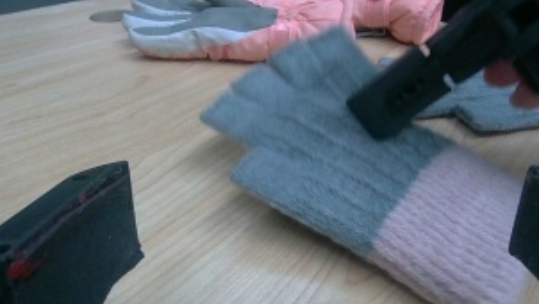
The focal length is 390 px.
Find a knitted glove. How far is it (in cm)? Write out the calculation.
Pixel: (404, 197)
Edges: (250, 73), (516, 303)
Span in the image = sqrt((516 - 250)**2 + (303 - 73)**2) = 352 px
Actual span ~ 15.4 cm
Depth = focal length * actual span / span in the image = 390 * 15.4 / 352 = 17.1 cm
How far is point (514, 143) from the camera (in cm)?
24.2
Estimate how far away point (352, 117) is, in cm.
18.3
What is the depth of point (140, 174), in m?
0.206
